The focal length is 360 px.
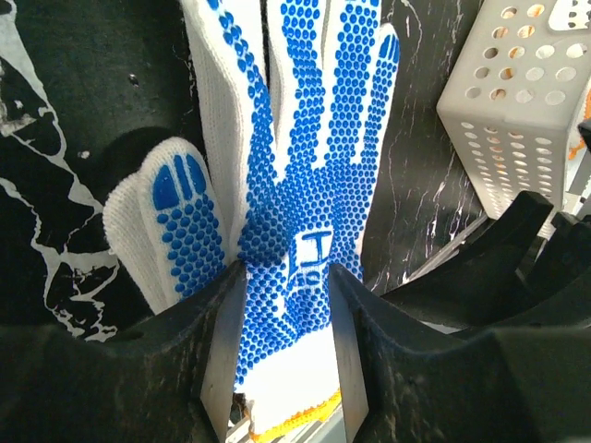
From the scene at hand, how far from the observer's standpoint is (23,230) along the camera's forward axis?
9.7cm

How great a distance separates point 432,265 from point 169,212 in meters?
0.319

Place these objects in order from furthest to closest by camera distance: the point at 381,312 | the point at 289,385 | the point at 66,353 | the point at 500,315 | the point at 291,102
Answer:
1. the point at 500,315
2. the point at 289,385
3. the point at 291,102
4. the point at 381,312
5. the point at 66,353

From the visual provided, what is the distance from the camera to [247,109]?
116 millimetres

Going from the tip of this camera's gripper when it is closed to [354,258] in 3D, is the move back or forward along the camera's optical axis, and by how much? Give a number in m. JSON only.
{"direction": "forward", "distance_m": 0.052}

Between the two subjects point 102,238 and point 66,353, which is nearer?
point 66,353

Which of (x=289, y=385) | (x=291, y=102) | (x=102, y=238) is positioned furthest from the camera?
(x=289, y=385)

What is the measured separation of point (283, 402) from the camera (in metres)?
0.183

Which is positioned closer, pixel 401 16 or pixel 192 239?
pixel 192 239

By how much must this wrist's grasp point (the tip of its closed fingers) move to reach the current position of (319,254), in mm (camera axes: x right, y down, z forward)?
(16, -4, 29)

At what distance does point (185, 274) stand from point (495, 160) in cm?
25.5

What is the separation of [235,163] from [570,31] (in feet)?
0.724

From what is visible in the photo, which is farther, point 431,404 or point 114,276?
point 114,276

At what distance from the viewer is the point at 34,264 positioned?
0.334ft

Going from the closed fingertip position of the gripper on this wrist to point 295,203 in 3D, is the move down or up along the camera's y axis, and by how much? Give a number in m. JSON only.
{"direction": "up", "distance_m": 0.028}

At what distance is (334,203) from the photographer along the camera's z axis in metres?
0.176

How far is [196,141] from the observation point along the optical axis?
12.7 cm

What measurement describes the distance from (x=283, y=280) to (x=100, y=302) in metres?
0.072

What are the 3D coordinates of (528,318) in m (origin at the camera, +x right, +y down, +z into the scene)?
(0.114, 0.045, 0.169)

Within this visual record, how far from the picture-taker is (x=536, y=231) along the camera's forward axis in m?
0.208

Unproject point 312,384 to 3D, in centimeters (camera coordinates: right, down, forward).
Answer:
(1.3, 8.5, 19.1)

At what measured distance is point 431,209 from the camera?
0.315 m

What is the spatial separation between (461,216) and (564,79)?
197 mm

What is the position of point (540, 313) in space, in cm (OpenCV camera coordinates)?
(11.7, 4.1, 16.6)

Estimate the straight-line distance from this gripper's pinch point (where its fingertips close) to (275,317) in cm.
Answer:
2.8

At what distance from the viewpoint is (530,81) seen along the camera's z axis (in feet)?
0.707

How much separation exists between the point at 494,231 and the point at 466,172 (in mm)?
133
